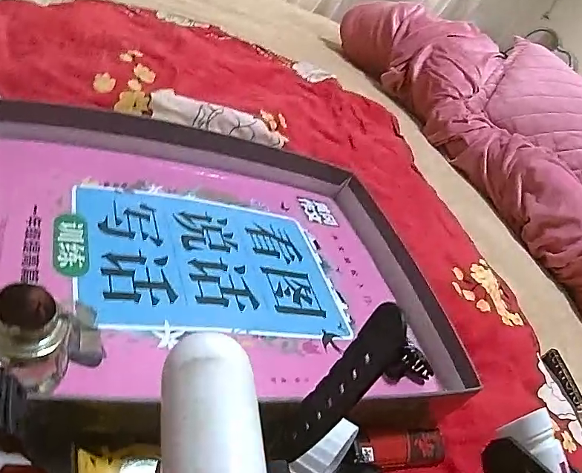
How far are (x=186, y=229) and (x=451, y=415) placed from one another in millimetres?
216

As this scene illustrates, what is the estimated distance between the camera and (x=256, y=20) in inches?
40.91

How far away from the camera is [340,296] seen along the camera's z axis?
311 mm

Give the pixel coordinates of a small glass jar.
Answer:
(23, 332)

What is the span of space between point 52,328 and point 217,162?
0.229 m

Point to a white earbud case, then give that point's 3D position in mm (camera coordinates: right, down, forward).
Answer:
(214, 465), at (-13, 41, 73)

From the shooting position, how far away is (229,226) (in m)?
0.307

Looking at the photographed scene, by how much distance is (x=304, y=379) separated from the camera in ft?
0.771

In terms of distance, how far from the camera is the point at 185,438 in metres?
0.077

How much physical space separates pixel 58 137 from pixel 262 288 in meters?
0.180

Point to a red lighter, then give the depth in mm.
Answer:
[401,447], 236 mm

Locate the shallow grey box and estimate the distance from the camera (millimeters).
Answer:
[409,284], 337 millimeters

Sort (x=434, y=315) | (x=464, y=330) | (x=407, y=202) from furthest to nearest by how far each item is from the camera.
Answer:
(x=407, y=202) → (x=464, y=330) → (x=434, y=315)

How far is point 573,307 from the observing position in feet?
2.298

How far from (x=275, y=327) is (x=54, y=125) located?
8.18 inches

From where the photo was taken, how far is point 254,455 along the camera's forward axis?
0.080m

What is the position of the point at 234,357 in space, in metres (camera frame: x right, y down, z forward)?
(-0.012, 0.026, 0.094)

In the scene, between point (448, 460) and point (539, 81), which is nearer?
point (448, 460)

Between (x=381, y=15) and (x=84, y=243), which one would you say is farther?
(x=381, y=15)

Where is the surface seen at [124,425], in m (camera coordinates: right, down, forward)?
(-0.063, 0.070, 0.154)

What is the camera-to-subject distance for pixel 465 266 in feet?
1.599
